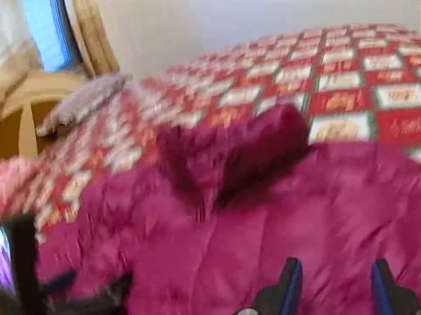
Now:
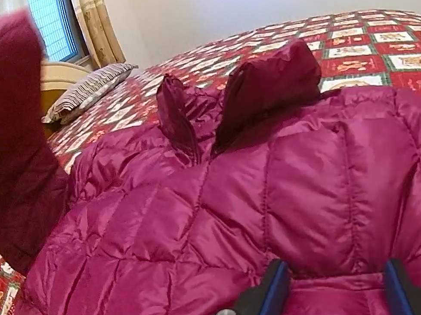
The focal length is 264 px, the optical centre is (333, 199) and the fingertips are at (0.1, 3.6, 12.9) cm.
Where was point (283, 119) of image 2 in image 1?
[277, 175]
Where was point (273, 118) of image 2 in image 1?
[267, 174]
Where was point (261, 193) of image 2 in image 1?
[259, 248]
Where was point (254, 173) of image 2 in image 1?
[253, 230]
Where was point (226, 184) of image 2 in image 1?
[229, 239]
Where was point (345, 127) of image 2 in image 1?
[330, 191]
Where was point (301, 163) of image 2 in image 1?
[294, 224]
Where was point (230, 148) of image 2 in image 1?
[230, 203]
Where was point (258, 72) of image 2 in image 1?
[253, 145]
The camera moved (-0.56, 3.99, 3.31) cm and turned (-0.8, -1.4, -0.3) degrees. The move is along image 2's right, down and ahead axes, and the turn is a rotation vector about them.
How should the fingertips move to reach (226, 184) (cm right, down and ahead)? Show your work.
Same point in image 1: (229, 239)
Lens distortion: too large to triangulate
Estimated depth ≈ 14.4 cm
Right of the camera ≈ -6.2 cm
Down from the camera ≈ -0.9 cm
Offset = (right, down, depth) − fingertips = (-6.2, -0.9, 14.4) − (0.1, 3.6, 12.9) = (-6.3, -4.5, 1.5) cm
If I closed now, would that point be between the fingertips? no
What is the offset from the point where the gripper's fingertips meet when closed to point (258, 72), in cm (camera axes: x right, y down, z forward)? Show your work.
Same point in image 1: (253, 145)
Lens distortion: too large to triangulate
Estimated depth ≈ 14.8 cm
Right of the camera ≈ -4.8 cm
Down from the camera ≈ -8.0 cm
Offset = (right, down, depth) − fingertips = (-4.8, -8.0, 14.8) − (0.1, 3.6, 12.9) = (-4.9, -11.6, 1.9) cm
If I closed now, would that point be between the fingertips? no
